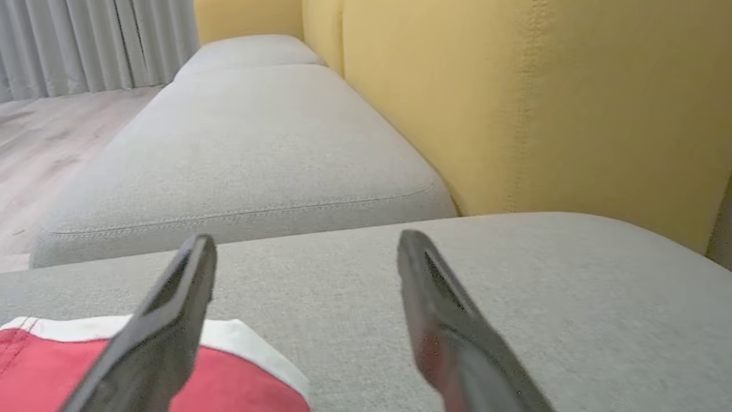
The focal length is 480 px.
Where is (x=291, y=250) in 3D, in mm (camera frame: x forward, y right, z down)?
(402, -64, 38)

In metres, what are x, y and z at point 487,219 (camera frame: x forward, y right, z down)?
(0.485, 0.117, 0.013)

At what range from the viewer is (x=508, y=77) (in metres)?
0.554

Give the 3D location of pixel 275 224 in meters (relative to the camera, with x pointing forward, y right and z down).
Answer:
(0.584, -0.113, 0.024)

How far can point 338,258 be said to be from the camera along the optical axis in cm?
39.0

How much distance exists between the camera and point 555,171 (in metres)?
0.575

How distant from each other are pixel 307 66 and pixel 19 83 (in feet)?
9.359

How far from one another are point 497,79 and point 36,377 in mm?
525

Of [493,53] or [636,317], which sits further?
[493,53]

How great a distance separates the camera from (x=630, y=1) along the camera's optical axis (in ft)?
1.664

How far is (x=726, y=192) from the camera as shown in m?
0.648

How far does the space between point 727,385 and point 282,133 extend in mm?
611

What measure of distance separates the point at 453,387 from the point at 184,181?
1.939 feet

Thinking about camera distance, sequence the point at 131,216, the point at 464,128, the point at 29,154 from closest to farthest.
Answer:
1. the point at 131,216
2. the point at 464,128
3. the point at 29,154

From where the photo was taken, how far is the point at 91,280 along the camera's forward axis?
1.169 feet

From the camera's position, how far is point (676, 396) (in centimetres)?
26.3

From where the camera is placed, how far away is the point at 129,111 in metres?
2.559

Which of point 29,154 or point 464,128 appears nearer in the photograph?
point 464,128

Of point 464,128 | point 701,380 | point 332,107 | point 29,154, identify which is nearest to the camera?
point 701,380

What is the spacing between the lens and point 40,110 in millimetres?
2742

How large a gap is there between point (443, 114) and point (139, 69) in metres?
3.177

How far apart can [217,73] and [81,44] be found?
2423 millimetres
